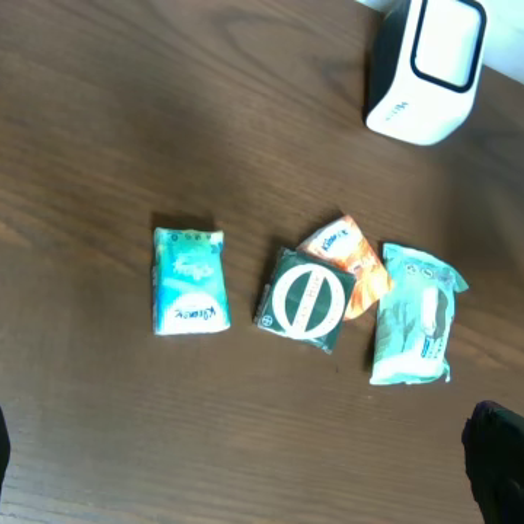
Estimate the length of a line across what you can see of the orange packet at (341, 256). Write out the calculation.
Physical span ≈ 7.4 cm
Opposite edges: (323, 228), (372, 304)
Span in pixels = √((372 - 323)² + (304 - 228)²) = 90 px
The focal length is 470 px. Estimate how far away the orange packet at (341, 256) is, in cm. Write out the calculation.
Distance = focal length · physical span / span in pixels = 470 · 7.4 / 90 = 38.6 cm
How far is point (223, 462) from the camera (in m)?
0.346
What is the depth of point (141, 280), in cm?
35.4
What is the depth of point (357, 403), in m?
0.394
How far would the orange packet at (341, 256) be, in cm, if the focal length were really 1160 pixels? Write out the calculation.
Distance = focal length · physical span / span in pixels = 1160 · 7.4 / 90 = 95.4 cm
